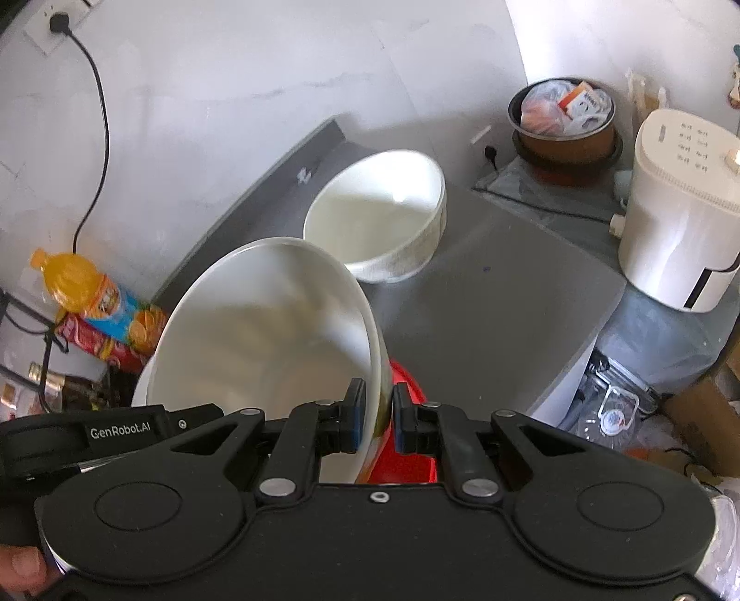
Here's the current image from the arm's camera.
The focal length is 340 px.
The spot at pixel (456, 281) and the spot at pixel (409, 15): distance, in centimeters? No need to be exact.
53 centimetres
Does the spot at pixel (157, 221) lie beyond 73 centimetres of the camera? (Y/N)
N
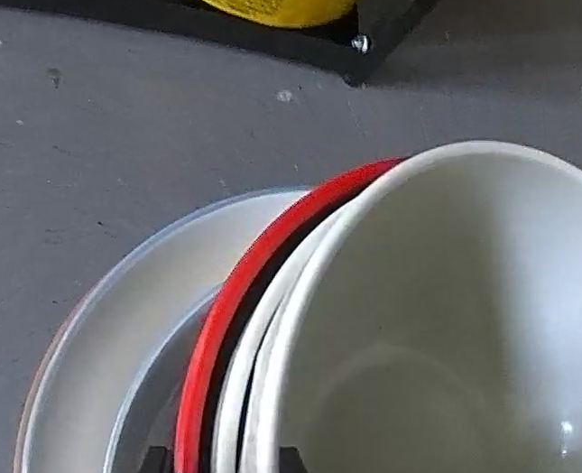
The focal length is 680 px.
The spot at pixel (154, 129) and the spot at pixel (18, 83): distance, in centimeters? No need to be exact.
6 centimetres
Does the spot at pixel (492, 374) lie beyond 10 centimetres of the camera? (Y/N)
Y
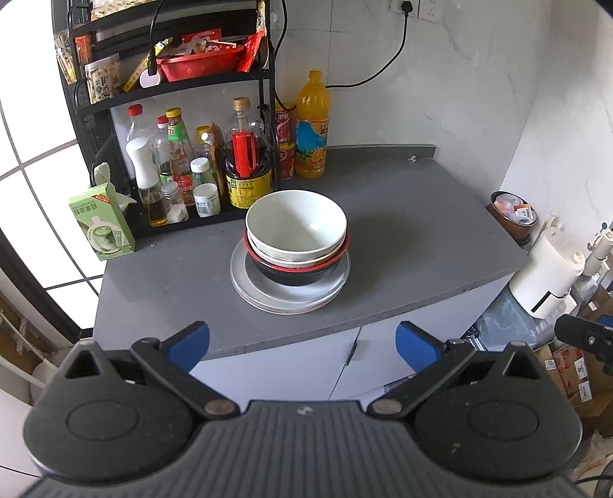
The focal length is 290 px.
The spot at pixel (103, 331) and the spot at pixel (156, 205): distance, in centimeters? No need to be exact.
28 centimetres
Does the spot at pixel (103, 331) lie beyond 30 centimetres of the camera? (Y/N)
Y
